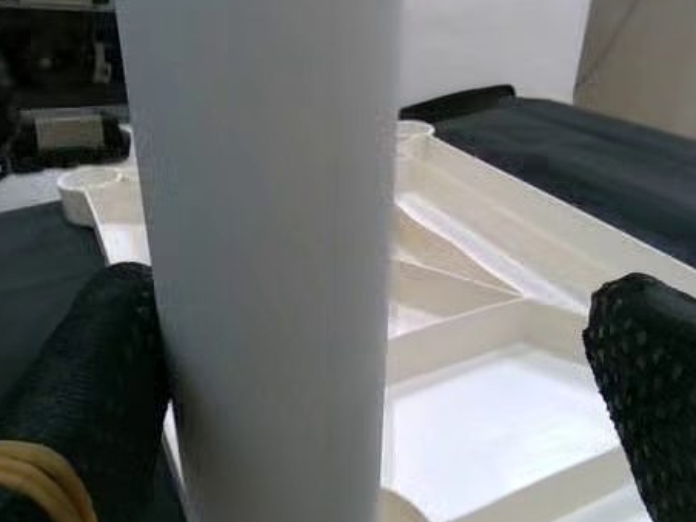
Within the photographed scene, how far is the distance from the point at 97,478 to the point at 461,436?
256 mm

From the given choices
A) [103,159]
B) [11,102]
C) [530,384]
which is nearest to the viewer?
[11,102]

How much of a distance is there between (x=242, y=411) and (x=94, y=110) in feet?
0.426

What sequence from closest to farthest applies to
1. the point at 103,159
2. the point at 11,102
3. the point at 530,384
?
the point at 11,102 < the point at 103,159 < the point at 530,384

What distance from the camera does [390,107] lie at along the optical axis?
74mm

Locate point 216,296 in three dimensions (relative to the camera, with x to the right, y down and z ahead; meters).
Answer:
(-0.016, 0.004, 0.075)

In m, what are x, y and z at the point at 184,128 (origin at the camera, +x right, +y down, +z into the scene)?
(-0.018, -0.015, 0.069)

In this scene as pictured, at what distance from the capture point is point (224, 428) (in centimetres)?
8.3

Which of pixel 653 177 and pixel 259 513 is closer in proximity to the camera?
pixel 259 513

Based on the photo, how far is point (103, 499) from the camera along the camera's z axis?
2.47 inches

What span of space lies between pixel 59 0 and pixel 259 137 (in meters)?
0.126

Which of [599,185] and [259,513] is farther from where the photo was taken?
[599,185]

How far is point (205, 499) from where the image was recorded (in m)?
0.089

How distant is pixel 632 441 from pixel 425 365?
10.18 inches

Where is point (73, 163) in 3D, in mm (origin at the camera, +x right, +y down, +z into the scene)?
(-77, -27, 172)

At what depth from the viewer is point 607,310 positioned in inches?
3.61

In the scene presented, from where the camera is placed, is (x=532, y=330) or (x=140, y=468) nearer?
(x=140, y=468)

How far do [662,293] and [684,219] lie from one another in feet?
1.618

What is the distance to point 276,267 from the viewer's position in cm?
7.3

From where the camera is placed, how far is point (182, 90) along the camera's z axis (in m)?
0.068

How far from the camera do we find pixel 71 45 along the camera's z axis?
0.166 metres

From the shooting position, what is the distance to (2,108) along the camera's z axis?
4.23 inches
